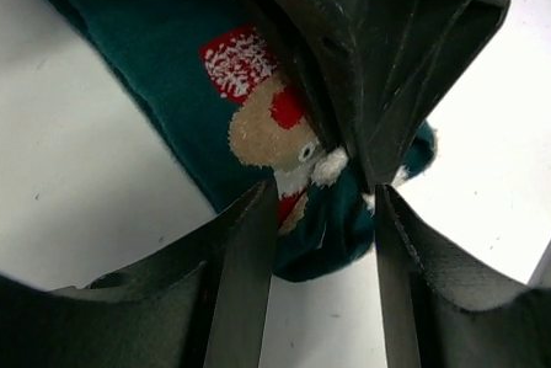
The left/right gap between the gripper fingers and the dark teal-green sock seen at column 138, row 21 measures 57 millimetres to the left.
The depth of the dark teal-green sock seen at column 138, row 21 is 145 millimetres.
